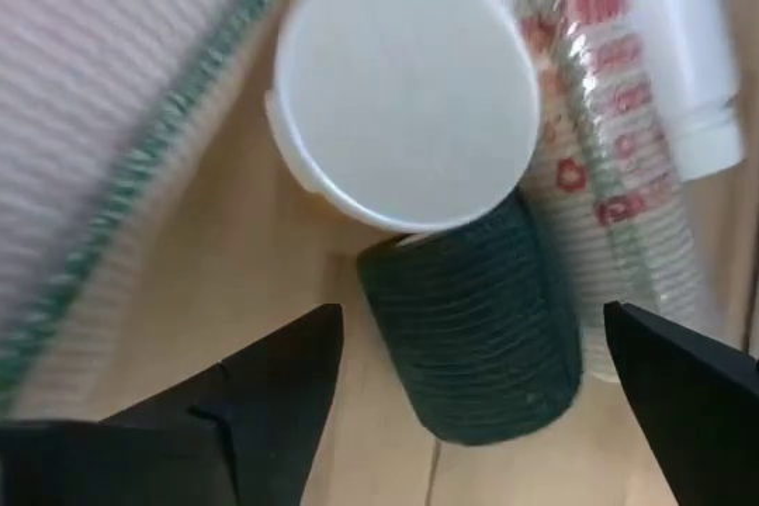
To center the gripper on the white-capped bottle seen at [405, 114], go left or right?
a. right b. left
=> b
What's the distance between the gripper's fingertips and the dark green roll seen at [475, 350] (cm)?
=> 0.8 cm
